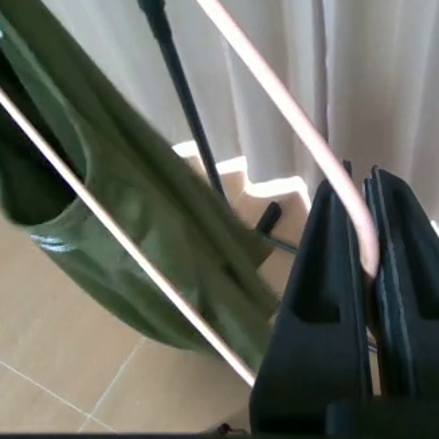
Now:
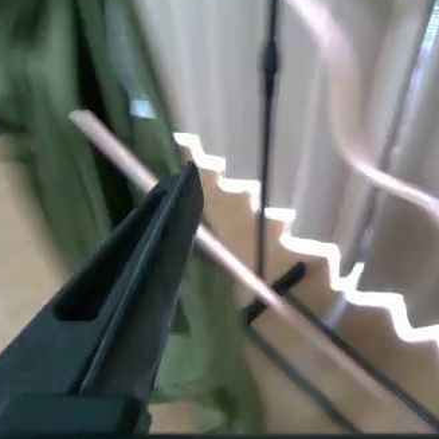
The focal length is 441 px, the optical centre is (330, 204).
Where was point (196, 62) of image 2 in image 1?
[82, 26]
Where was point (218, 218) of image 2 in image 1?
hidden
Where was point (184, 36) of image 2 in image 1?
[56, 0]
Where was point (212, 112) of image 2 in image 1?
[123, 77]
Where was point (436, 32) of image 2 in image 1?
out of view
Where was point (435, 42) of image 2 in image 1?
out of view
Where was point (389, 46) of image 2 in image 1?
out of view
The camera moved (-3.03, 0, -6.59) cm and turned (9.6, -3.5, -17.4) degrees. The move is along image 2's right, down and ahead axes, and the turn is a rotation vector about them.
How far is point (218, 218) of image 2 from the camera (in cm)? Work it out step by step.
Match in image 1: hidden, so can't triangulate
Depth ~ 144.2 cm
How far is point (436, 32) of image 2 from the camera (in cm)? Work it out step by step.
Match in image 1: out of view, so can't triangulate
Depth ~ 72.6 cm
